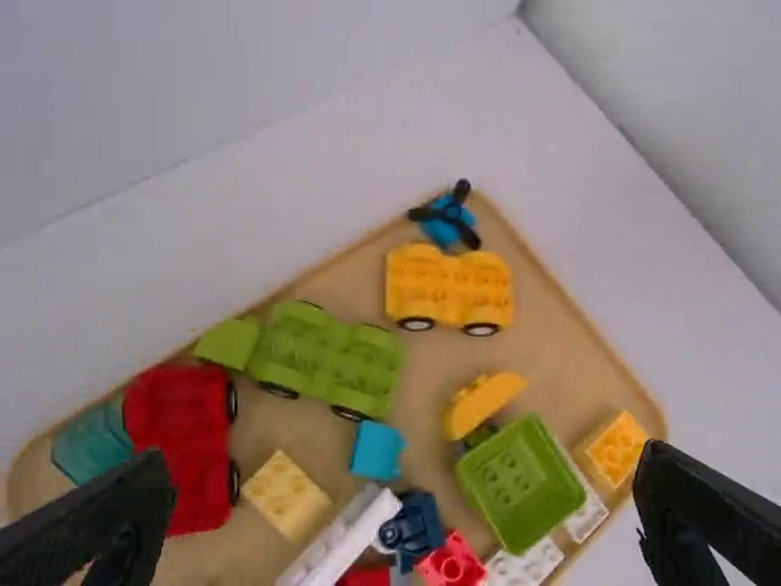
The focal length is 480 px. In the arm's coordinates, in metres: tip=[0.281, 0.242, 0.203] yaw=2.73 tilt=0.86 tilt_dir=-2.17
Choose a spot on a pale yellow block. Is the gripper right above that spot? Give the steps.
Pale yellow block: at (287, 493)
Spot straight below the gripper: (327, 485)
Gap right in the picture ~ -0.025 m
Gap up in the picture ~ -0.005 m
Picture right, in the arm's axes = (cos(yaw), sin(yaw)) = (cos(2.73), sin(2.73)) = (-0.916, 0.400)
Picture up, in the arm's axes = (-sin(yaw), cos(yaw)) = (-0.400, -0.916)
Move = gap right * picture right + gap up * picture up = -0.025 * (-0.916, 0.400) + (-0.005) * (-0.400, -0.916) = (0.025, -0.005) m
Goal = tip + move = (0.281, 0.242) + (0.025, -0.005) = (0.306, 0.237) m
Length of the move = sqrt(0.025**2 + (-0.005)**2) = 0.025 m
Lined up (within 0.02 m)? 0.025 >= 0.02, so no
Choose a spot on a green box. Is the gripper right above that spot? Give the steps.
Green box: at (521, 485)
Spot straight below the gripper: (327, 485)
Gap right in the picture ~ 0.124 m
Gap up in the picture ~ 0.000 m
Picture right, in the arm's axes = (cos(yaw), sin(yaw)) = (cos(2.73), sin(2.73)) = (-0.916, 0.400)
Picture up, in the arm's axes = (-sin(yaw), cos(yaw)) = (-0.400, -0.916)
Move = gap right * picture right + gap up * picture up = 0.124 * (-0.916, 0.400) + 0.000 * (-0.400, -0.916) = (-0.114, 0.050) m
Goal = tip + move = (0.281, 0.242) + (-0.114, 0.050) = (0.167, 0.292) m
Length of the move = sqrt((-0.114)**2 + 0.050**2) = 0.124 m
Lined up (within 0.02 m)? 0.124 >= 0.02, so no
